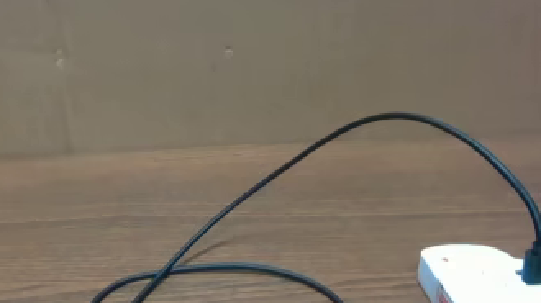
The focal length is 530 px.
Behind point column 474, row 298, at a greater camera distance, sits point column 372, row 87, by 12.6 inches.
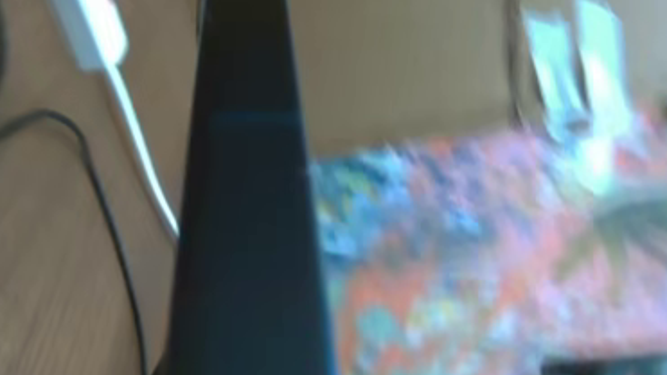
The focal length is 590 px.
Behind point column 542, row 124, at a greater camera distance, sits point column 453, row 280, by 6.9 inches.
